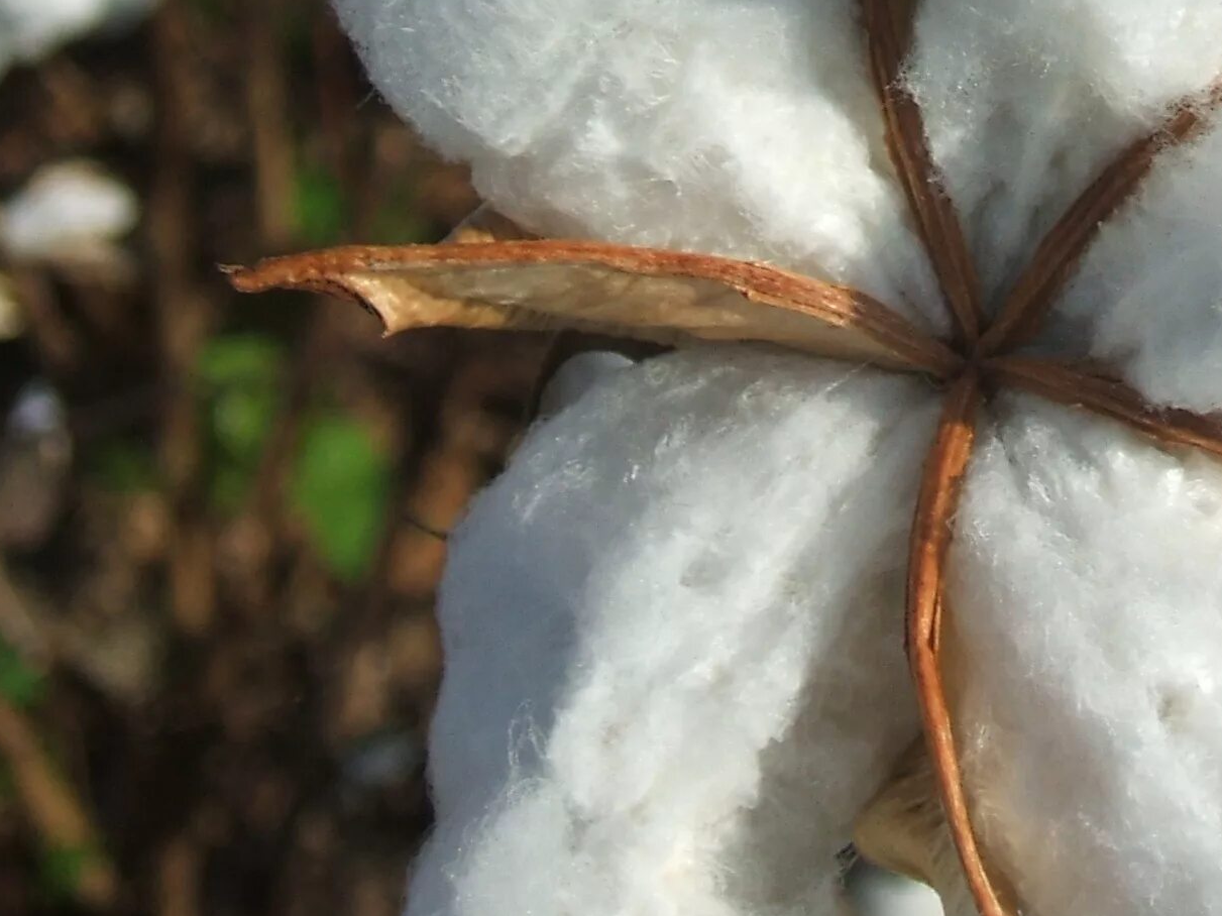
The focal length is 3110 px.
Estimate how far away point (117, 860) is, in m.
0.421
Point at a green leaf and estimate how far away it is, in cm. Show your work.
Location: (342, 492)
Opposite edges: (331, 414), (352, 578)
Apparent size = √((352 - 331)² + (578 - 414)²) = 165 px
Actual size ≈ 2.5 cm
Distance = focal length · actual size / apparent size = 3110 · 2.5 / 165 = 47.1 cm
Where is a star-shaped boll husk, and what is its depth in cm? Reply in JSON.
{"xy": [1004, 351], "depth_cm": 16.0}
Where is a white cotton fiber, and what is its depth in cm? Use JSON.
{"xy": [666, 809], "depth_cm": 15.2}
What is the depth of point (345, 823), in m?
0.414
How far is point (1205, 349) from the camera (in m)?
0.151
